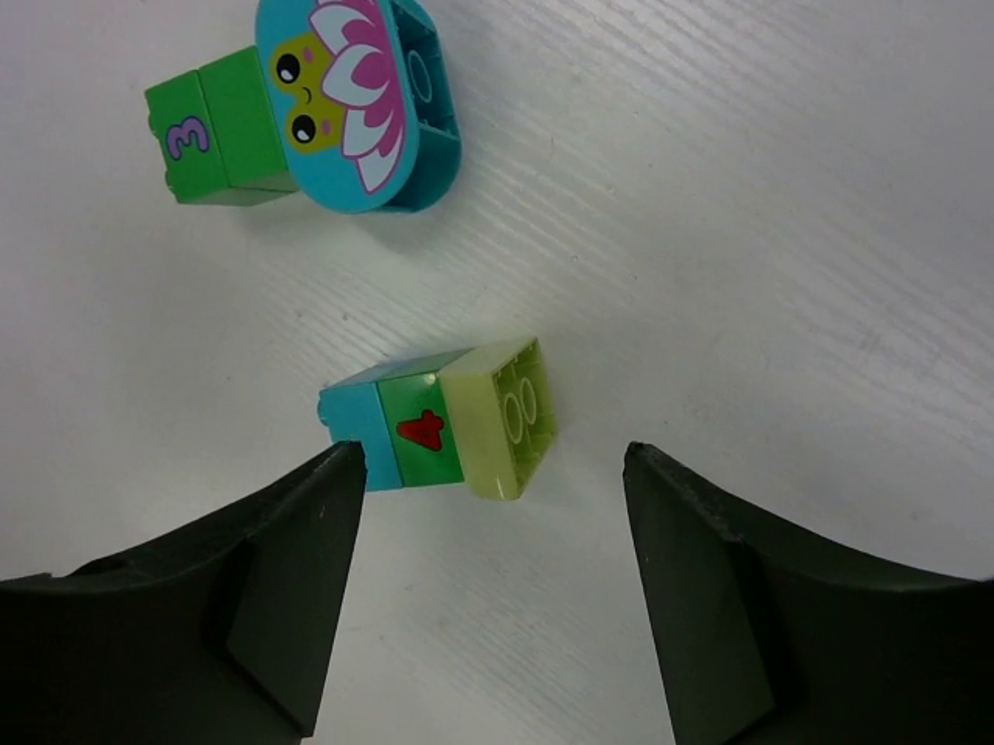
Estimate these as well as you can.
Input: distance from camera to the cyan oval plate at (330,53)? (Unit: m) Leave out the unit.
Output: 0.148
Input: How far ahead of the fingertips, along the approach axis, is the green brick at (233,81)? (Unit: m) Leave out the unit.
Output: 0.077
Input: Looking at the image, does the green brick at (233,81) sit to the right of the end effector?
Output: no
